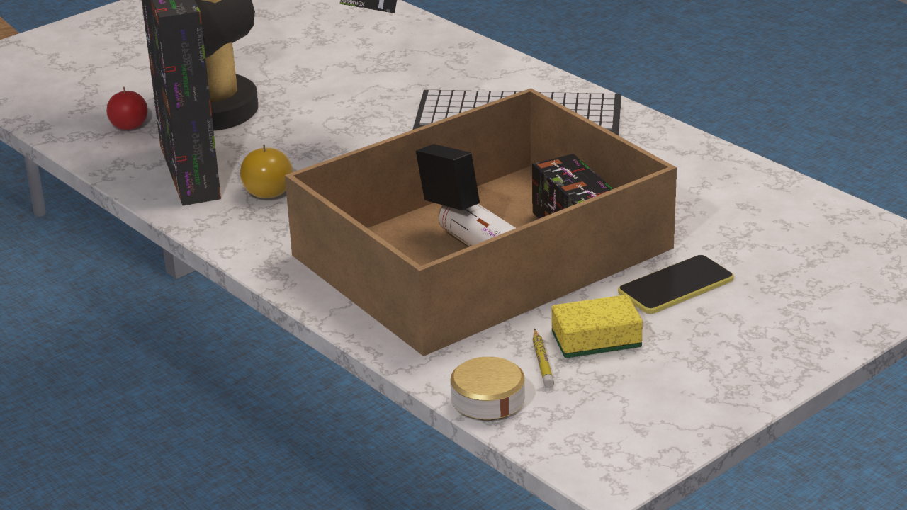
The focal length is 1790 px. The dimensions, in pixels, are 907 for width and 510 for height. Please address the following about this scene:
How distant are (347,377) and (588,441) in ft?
5.594

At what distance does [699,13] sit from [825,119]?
2.403ft

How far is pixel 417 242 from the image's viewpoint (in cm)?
236.0

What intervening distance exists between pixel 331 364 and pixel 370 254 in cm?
155.4

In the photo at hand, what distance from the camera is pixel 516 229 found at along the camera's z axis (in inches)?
84.61

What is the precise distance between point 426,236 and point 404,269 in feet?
0.901

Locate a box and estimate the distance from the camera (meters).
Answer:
[448,176], 2.295 meters

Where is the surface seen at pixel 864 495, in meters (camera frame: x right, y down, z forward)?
(0.753, 0.441, 3.276)

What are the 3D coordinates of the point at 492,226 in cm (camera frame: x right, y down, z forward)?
(5.0, -3.7, 228.8)

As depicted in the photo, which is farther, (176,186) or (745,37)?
(745,37)

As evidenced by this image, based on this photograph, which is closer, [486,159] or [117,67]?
[486,159]

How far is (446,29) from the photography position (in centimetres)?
295.6

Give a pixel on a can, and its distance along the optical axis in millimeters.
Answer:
(487, 388), 2016 millimeters

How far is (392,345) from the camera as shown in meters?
2.159

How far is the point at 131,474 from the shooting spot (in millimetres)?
3394

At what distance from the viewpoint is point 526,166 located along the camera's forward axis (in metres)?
2.528

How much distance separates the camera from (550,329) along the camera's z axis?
217.9 centimetres

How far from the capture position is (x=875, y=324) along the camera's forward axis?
85.32 inches

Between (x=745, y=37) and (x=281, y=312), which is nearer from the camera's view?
(x=281, y=312)
